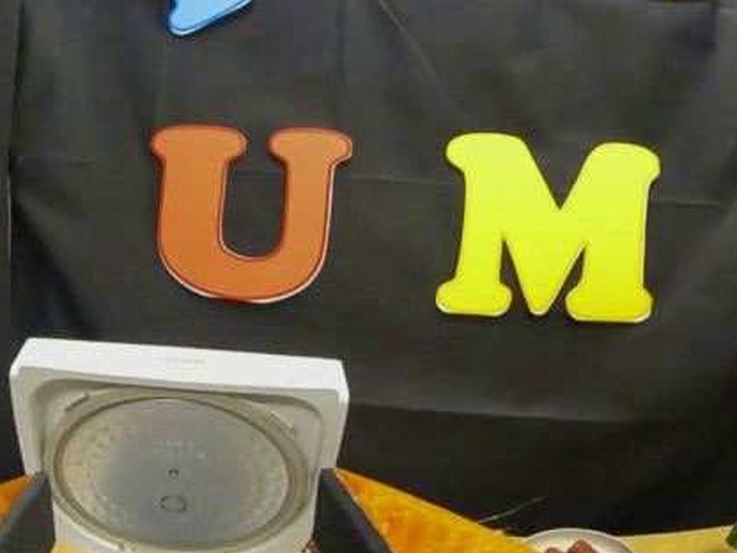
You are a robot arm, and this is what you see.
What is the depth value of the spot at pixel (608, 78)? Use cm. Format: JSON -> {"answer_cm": 78.4}
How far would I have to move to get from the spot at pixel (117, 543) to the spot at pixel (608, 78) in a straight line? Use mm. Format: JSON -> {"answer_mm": 924}
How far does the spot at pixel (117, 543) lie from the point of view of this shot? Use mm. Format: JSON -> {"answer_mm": 410}
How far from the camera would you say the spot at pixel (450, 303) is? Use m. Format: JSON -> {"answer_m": 0.838}
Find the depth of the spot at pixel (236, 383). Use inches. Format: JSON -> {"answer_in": 13.9}
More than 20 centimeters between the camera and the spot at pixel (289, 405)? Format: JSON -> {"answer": true}
